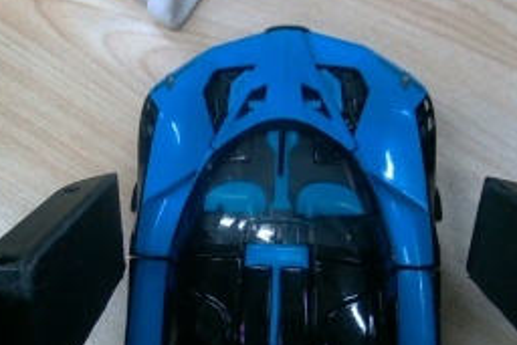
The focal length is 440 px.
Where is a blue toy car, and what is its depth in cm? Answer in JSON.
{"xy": [283, 305], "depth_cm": 7.0}
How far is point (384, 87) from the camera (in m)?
0.10
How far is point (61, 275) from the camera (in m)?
0.07
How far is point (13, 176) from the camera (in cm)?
12.8
